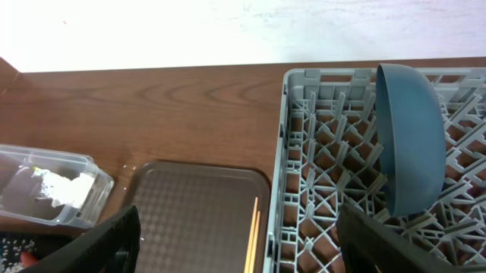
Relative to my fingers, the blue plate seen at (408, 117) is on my right.
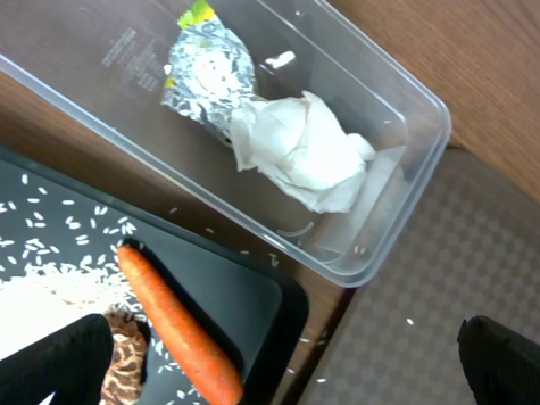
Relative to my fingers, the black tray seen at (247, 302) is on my left.
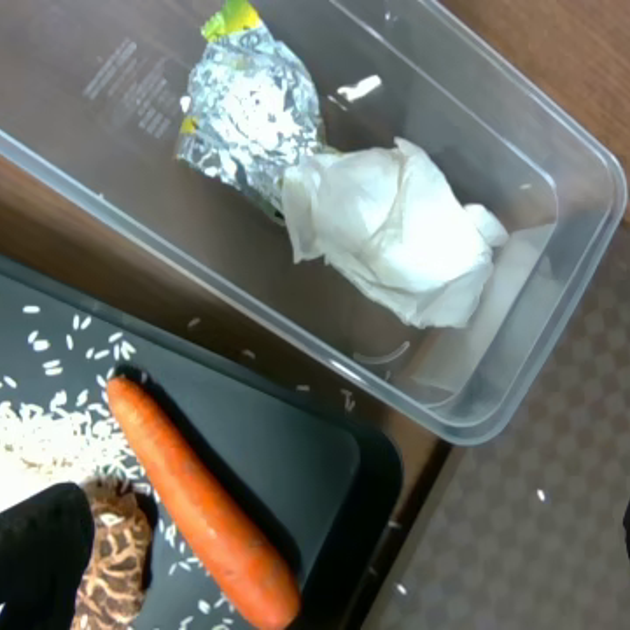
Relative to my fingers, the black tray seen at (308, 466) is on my left.
